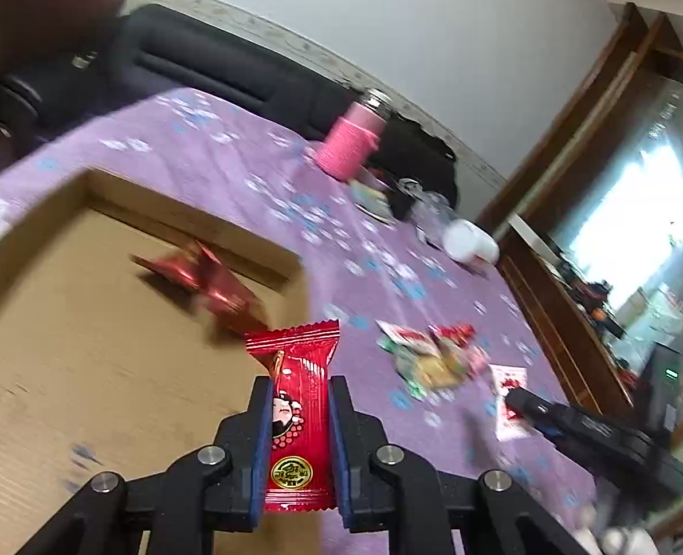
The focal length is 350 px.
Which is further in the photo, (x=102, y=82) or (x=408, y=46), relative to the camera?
(x=408, y=46)

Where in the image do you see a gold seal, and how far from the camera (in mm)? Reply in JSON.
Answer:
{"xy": [291, 473], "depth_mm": 91}

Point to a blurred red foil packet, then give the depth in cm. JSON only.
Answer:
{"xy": [201, 282], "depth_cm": 22.0}

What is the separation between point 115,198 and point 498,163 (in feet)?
6.92

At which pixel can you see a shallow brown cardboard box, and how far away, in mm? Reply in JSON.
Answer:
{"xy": [18, 368], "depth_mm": 122}

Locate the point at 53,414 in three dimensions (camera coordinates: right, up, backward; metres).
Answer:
(-0.141, -0.068, -0.122)

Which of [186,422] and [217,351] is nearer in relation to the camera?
[186,422]

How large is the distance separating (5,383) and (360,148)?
0.62 meters

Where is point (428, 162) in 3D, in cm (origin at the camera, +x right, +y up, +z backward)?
(43.7, 56.7, -164.9)

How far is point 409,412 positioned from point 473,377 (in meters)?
0.15

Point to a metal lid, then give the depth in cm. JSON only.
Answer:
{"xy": [375, 102], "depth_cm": 59.3}

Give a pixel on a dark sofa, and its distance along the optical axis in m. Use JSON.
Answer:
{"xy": [212, 59], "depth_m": 1.201}

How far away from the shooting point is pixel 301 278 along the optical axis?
0.29 metres

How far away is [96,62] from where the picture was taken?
101.4cm

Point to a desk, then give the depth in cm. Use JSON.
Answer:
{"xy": [201, 150], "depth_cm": 41.6}

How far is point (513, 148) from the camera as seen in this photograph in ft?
6.07

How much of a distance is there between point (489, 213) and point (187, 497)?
195.9 cm

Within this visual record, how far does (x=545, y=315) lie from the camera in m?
1.21

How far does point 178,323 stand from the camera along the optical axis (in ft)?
0.70

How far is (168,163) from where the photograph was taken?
1.140 ft

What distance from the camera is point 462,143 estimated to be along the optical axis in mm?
1817

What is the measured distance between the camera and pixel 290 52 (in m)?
1.44

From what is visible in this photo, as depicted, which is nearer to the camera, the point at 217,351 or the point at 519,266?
the point at 217,351
